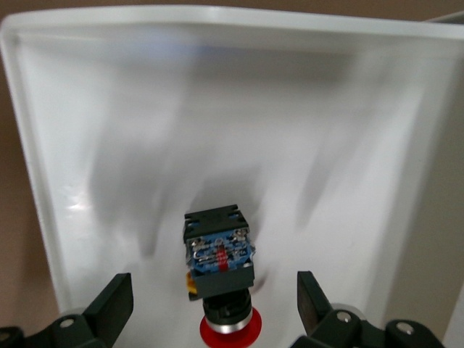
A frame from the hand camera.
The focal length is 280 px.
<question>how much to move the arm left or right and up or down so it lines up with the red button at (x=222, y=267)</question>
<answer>0.5 cm to the right and 1.2 cm up.</answer>
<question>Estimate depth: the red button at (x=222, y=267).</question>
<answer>Approximately 14.8 cm.</answer>
